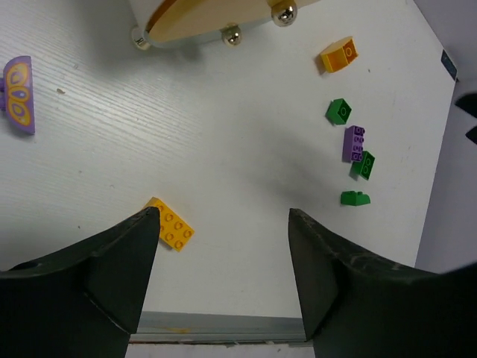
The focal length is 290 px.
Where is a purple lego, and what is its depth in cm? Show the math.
Location: (353, 142)
Edges: (352, 161), (355, 126)
Apparent size = √((355 - 352)² + (161 - 126)²) = 35 px
Real size ≈ 6.3 cm
Depth = focal length × real size / apparent size = 290 × 6.3 / 35 = 52.2 cm
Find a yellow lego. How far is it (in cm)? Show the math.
Location: (340, 54)
Edges: (323, 62), (355, 48)
Apparent size = √((355 - 323)² + (62 - 48)²) = 35 px
Real size ≈ 5.7 cm
Depth = focal length × real size / apparent size = 290 × 5.7 / 35 = 47.2 cm
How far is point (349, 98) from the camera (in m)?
0.535
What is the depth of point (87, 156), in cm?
29.8
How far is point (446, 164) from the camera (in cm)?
81.2
